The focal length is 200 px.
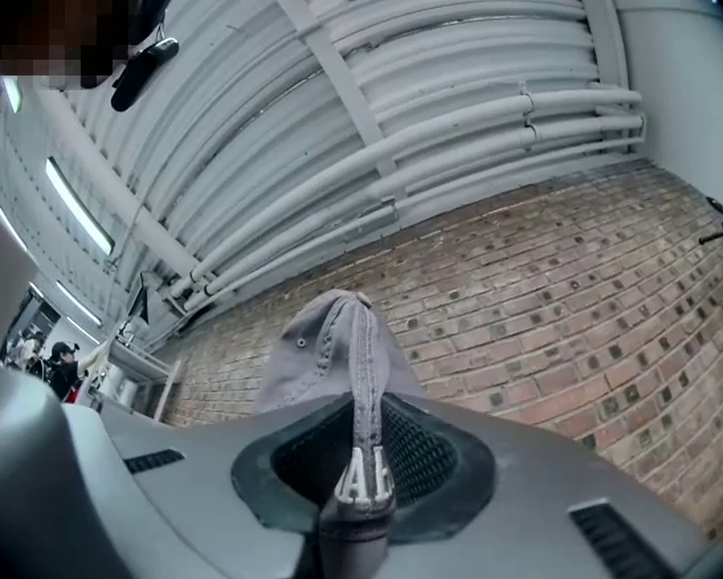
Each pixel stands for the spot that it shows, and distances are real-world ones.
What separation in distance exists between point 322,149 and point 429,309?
1137mm

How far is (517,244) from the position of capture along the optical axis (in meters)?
0.652

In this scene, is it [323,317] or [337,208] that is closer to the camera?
[323,317]

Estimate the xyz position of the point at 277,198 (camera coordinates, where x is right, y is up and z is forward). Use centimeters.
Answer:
(-60.0, 65.3, 129.4)

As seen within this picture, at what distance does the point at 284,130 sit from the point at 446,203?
1.066 meters

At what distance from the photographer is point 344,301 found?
0.479 feet

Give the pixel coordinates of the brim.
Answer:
(356, 551)

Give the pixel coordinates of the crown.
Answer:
(325, 343)

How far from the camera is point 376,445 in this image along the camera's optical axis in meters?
0.095

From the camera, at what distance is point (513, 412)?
354 millimetres

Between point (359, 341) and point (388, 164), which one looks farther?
point (388, 164)

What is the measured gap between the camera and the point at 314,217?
101.7 centimetres

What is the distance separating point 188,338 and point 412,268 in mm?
2375

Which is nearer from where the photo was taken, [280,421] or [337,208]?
[280,421]

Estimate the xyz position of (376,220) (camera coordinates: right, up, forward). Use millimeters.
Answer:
(81, 371, 1038)

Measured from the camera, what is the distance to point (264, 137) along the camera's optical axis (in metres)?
1.007

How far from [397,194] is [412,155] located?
0.296m

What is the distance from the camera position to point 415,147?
963 mm

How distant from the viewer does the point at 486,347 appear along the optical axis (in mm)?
490
